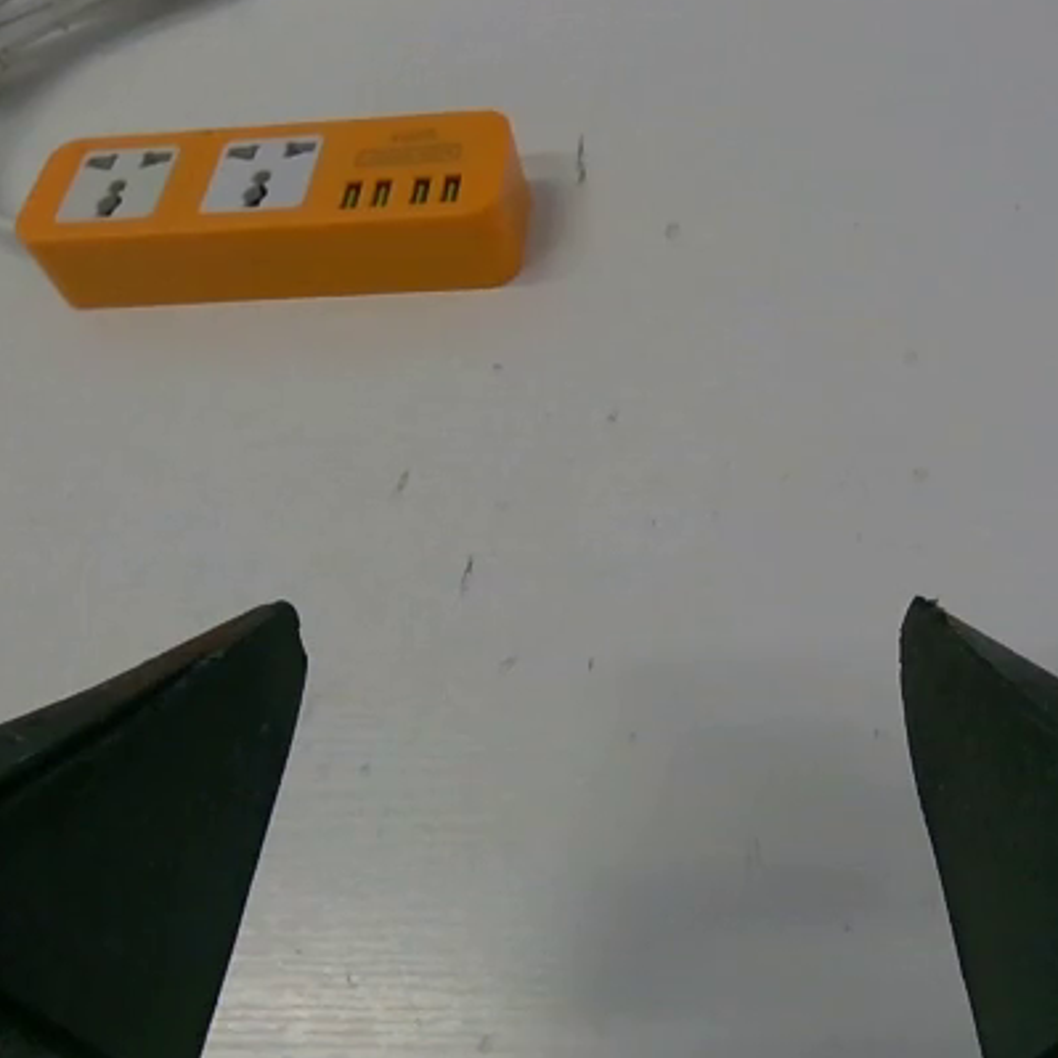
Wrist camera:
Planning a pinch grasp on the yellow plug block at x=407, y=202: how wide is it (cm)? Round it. 6 centimeters
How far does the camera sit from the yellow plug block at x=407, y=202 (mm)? 311 millimeters
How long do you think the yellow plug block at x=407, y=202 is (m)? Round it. 0.16 meters
